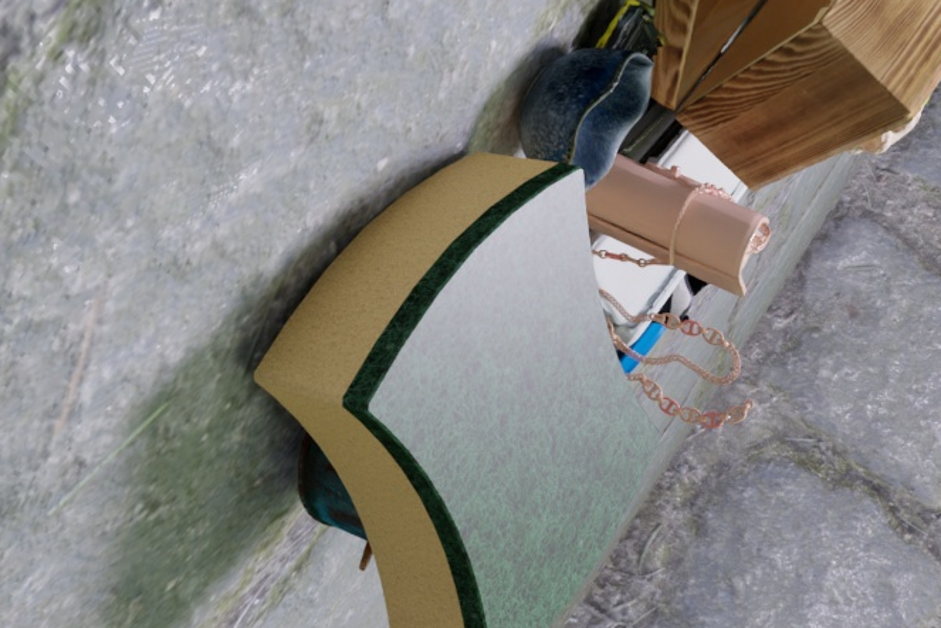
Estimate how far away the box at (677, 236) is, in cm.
112.4
